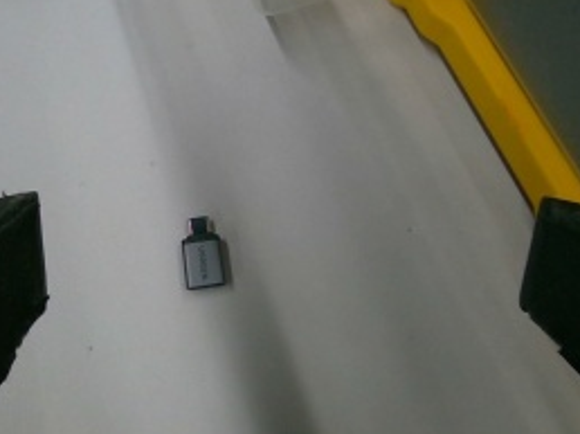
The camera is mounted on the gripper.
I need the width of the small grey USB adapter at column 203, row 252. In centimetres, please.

approx. 1.4 centimetres

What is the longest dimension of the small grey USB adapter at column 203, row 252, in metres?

approx. 0.025 metres

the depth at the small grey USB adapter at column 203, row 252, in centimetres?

approx. 18.1 centimetres

